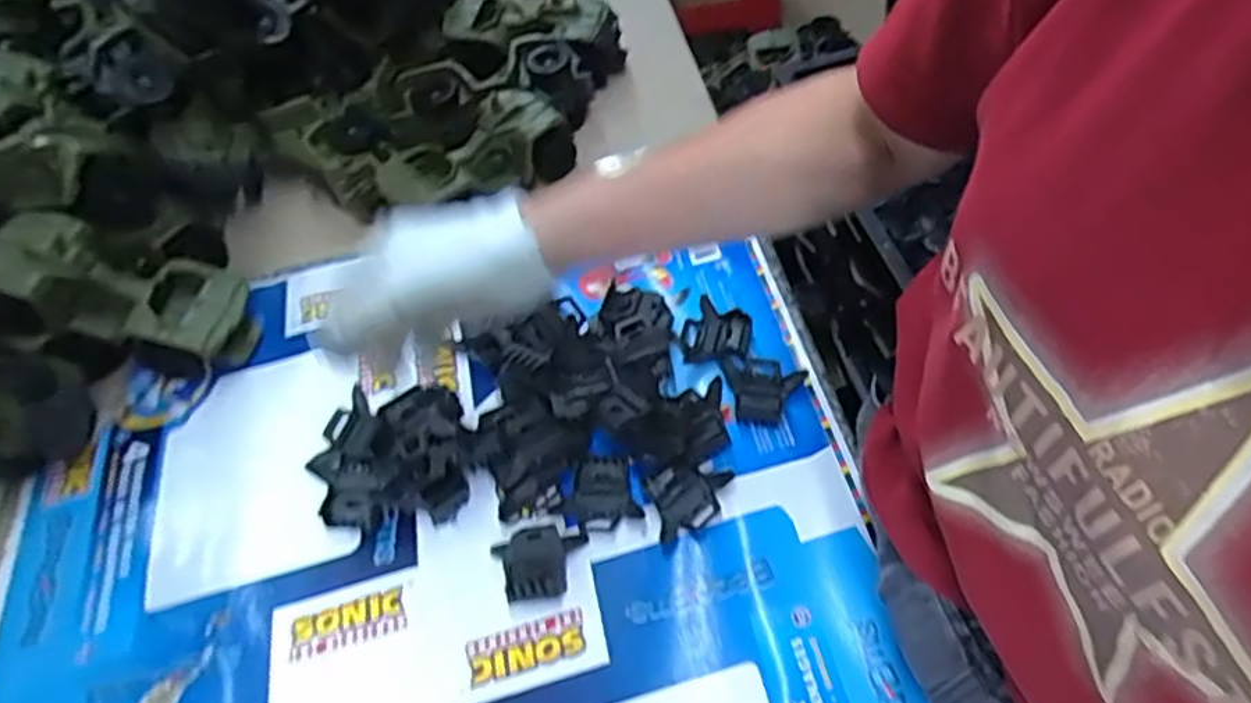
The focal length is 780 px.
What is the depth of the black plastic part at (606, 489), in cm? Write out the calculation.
Edges: (567, 510), (643, 511)
Actual span ≈ 5.6 cm
Span in pixels = √((643 − 567)² + (511 − 510)²) = 76 px
Depth = focal length × actual span / span in pixels = 780 × 5.6 / 76 = 57.5 cm
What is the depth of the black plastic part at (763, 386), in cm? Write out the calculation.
Edges: (723, 376), (807, 376)
Actual span ≈ 6.6 cm
Span in pixels = 807 − 723 = 84 px
Depth = focal length × actual span / span in pixels = 780 × 6.6 / 84 = 61.3 cm
